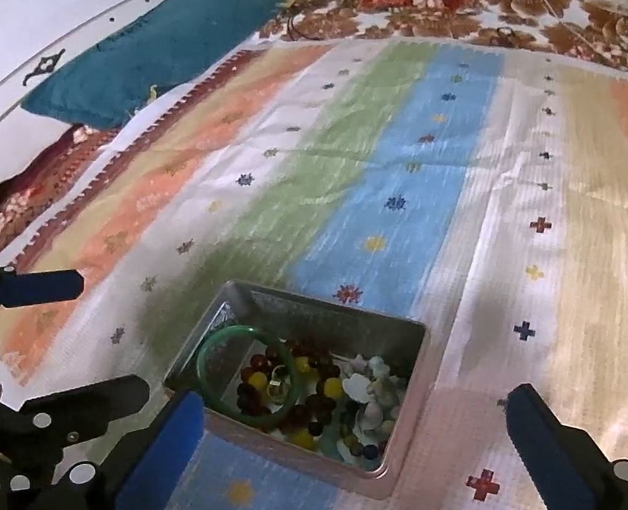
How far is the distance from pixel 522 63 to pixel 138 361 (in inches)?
27.31

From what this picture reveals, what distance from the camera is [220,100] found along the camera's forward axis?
66.2cm

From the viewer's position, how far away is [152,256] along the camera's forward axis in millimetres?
402

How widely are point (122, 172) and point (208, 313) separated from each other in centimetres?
44.9

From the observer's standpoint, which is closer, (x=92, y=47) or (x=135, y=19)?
(x=92, y=47)

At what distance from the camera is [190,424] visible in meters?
0.100

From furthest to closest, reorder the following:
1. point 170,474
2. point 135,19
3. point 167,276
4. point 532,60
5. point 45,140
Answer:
point 135,19 → point 45,140 → point 532,60 → point 167,276 → point 170,474

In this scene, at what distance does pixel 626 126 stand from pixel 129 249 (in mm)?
662

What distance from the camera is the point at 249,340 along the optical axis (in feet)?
0.968

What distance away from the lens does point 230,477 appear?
22.5 centimetres

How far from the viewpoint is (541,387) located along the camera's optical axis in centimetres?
21.4

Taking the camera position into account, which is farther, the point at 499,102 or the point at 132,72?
the point at 132,72

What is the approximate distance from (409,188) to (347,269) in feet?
0.384

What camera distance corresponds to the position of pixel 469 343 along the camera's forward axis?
255 millimetres

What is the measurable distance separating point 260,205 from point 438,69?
37.9 centimetres

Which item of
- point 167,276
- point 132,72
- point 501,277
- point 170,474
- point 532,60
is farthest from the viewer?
point 132,72

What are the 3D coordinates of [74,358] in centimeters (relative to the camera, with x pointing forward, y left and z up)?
(32.7, 24.3, -9.5)

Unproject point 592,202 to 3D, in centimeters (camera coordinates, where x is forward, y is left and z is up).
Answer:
(30.7, -26.8, 5.8)

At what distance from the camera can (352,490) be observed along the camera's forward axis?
7.68 inches

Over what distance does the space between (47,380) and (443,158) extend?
0.484 meters

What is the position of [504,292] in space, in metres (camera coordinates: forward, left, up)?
(0.273, -0.146, -0.028)

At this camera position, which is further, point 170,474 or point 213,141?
point 213,141

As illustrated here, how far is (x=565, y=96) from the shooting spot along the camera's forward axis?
1.467 ft
